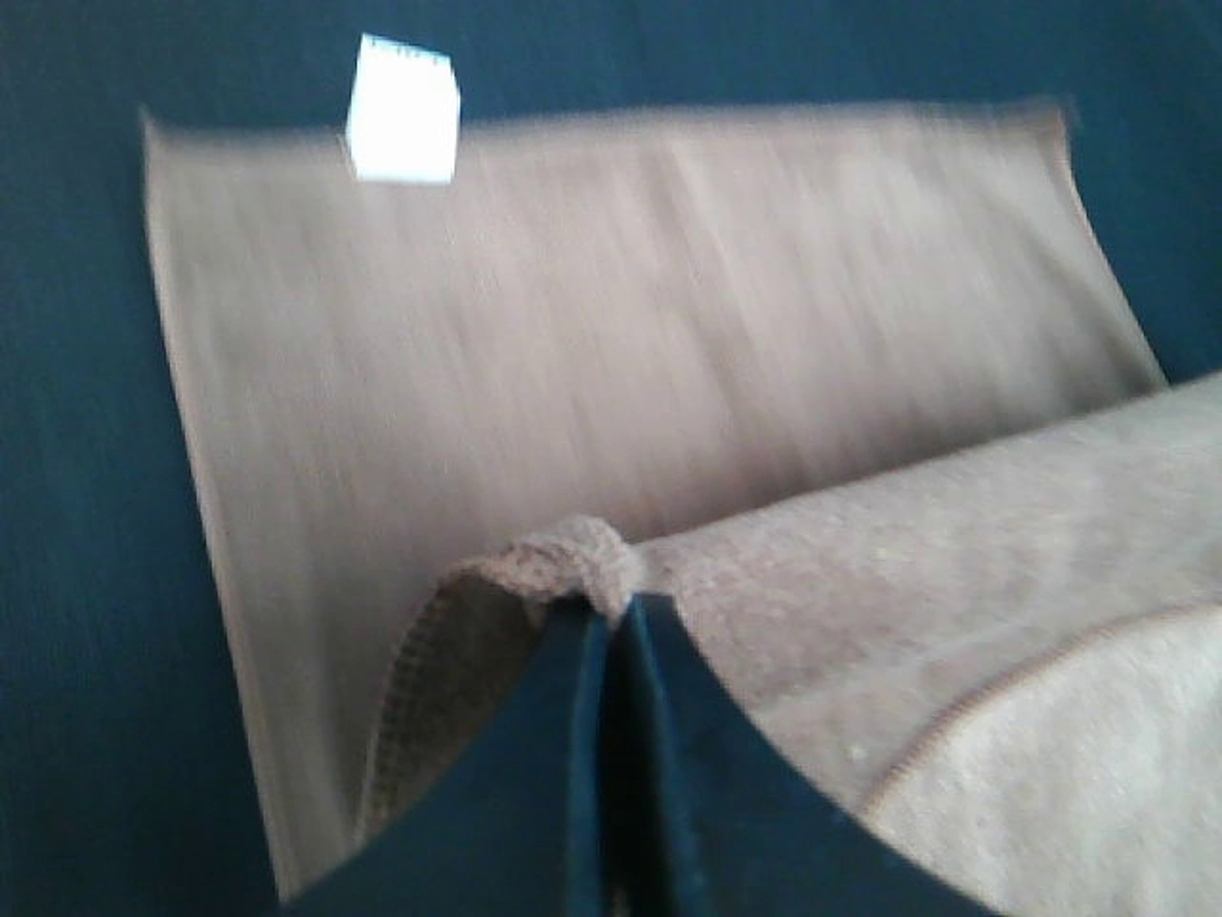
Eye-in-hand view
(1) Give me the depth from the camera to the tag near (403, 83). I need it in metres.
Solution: Roughly 0.283 m.
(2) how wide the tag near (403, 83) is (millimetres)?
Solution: The tag near (403, 83): about 32 mm.
